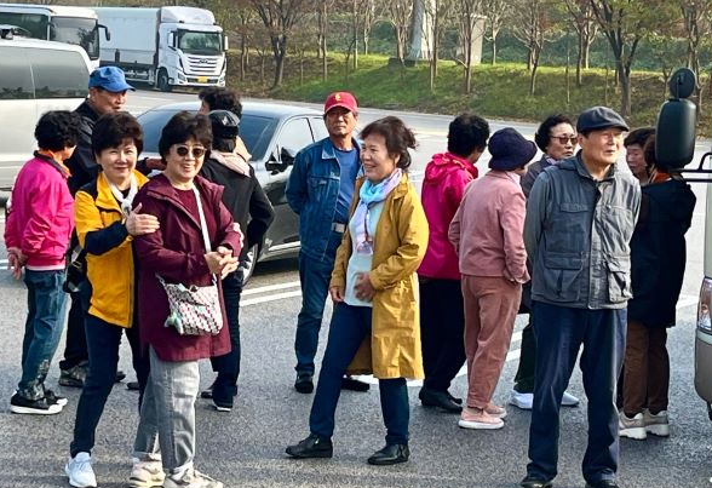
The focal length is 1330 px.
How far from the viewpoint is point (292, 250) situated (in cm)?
1260

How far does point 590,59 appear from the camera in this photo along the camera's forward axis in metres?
52.3

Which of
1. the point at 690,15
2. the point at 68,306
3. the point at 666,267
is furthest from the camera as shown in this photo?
the point at 690,15

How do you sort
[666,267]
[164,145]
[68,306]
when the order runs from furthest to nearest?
[68,306]
[666,267]
[164,145]

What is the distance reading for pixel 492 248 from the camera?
729 cm

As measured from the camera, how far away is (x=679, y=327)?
10.6m

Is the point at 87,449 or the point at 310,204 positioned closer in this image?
the point at 87,449

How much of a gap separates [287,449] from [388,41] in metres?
56.8

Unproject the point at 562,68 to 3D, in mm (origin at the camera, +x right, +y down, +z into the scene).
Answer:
(7471, -6354, 48267)

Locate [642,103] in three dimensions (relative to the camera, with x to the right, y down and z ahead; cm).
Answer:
(885, -434, 4124)

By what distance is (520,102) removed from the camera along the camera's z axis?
143 ft

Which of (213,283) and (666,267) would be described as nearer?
(213,283)

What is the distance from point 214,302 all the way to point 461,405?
2446mm

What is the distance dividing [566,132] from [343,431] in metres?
2.23

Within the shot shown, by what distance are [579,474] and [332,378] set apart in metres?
1.31

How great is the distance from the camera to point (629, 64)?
4027 cm

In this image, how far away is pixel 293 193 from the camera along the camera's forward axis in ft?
27.0

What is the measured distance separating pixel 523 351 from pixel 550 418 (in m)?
1.82

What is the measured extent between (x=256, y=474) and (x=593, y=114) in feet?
7.59

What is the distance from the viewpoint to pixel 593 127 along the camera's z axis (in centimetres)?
607

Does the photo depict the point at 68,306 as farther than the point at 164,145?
Yes

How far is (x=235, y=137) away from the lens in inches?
294

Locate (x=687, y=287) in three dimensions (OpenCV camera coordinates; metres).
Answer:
(3.11, 0.41, 12.51)
